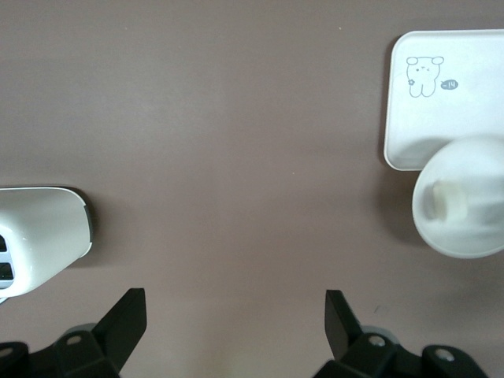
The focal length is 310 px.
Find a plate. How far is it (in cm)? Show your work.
Position in the image: (472, 228)
Edge pixels: (457, 140), (457, 257)
Size in pixels = 257 − 140 = 117 px
Physical size ≈ 20.7 cm
Distance = focal length × physical size ÷ size in pixels = 310 × 20.7 ÷ 117 = 54.8 cm
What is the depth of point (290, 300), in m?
0.593
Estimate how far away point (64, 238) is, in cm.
47.5
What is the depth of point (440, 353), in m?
0.095
